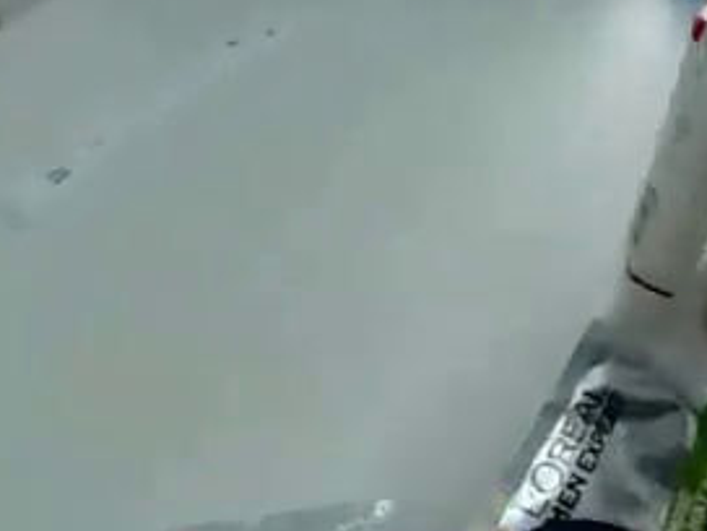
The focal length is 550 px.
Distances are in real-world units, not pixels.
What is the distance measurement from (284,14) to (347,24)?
73 millimetres

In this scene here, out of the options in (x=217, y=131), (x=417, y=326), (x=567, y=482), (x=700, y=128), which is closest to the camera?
(x=700, y=128)

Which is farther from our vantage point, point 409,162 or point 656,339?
point 409,162

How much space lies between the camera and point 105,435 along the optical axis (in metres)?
0.20

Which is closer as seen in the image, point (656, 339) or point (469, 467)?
point (469, 467)

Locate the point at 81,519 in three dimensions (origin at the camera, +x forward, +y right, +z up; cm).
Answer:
(17.7, -10.5, -9.4)

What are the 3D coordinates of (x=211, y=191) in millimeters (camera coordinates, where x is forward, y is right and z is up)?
(305, -79, 44)

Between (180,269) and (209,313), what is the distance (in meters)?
0.04

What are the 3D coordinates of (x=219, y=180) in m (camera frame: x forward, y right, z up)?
(0.312, -0.076, 0.051)

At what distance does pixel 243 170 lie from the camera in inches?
12.46

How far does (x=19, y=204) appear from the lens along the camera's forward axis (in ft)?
1.06

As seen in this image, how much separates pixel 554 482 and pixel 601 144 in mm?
231

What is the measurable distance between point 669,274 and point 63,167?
0.36 metres

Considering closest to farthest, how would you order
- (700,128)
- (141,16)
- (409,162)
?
(700,128) < (409,162) < (141,16)

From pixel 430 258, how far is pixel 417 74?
0.19m

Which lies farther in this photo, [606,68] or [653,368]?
[606,68]

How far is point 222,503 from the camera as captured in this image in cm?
18.1

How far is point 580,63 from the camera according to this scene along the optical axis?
1.341ft

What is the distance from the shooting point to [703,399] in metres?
0.20

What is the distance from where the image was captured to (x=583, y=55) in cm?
42.2

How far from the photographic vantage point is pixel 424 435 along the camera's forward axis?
0.644 feet

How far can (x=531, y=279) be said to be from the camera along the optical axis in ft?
0.81

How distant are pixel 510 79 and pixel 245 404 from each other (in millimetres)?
307
